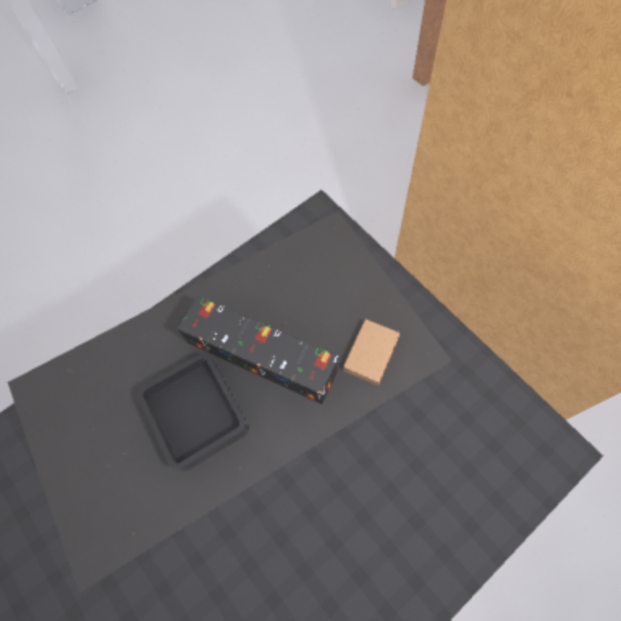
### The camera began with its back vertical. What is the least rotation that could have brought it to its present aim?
around 65 deg

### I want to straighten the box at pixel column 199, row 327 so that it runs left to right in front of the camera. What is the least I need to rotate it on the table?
around 26 deg

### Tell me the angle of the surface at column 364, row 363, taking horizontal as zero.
around 0 deg

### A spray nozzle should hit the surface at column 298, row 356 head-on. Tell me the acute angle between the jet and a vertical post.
around 0 deg

